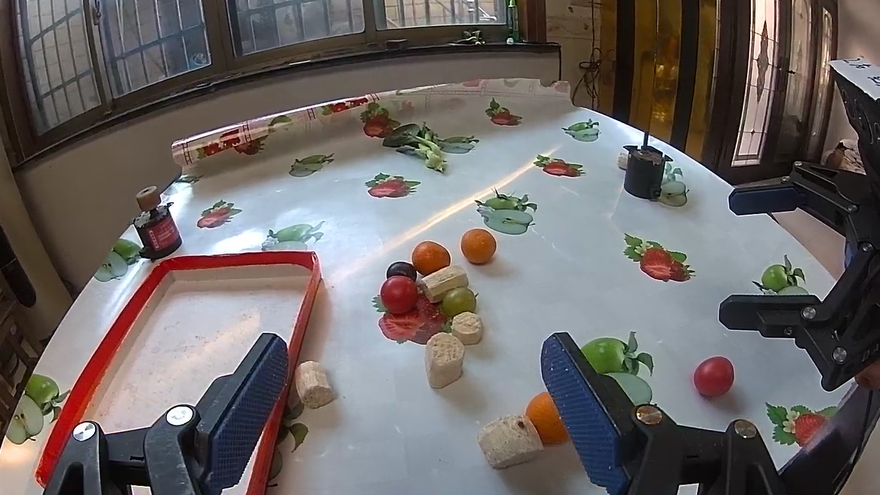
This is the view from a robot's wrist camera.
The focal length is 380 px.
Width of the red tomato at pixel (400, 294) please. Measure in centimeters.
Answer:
3
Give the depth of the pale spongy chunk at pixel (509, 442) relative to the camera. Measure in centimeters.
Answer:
18
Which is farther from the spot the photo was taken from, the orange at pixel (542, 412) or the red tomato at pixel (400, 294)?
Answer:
red tomato
